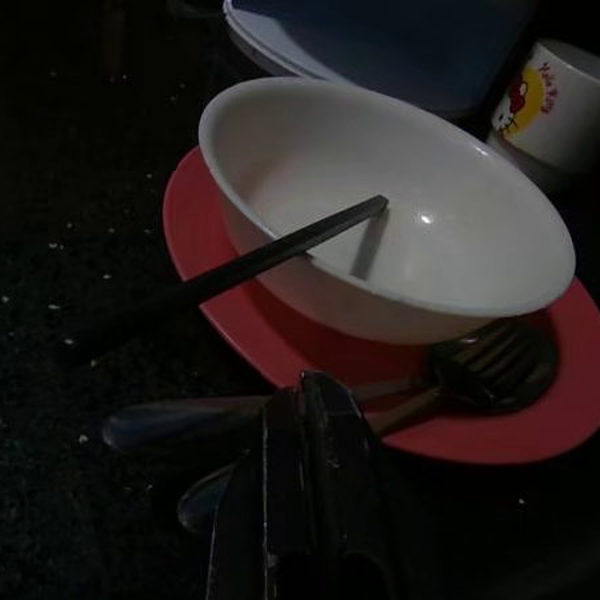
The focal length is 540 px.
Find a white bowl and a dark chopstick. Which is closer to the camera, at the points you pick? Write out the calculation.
White bowl: pixel (470, 247), depth ≈ 24.4 cm
Dark chopstick: pixel (111, 332), depth ≈ 9.5 cm
Comparison: 9.5 < 24.4
Closer to the camera: dark chopstick
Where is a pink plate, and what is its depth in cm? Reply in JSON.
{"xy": [283, 343], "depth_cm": 18.6}
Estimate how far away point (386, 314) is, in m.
0.170
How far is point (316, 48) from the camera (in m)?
0.415
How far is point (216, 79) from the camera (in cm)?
36.6
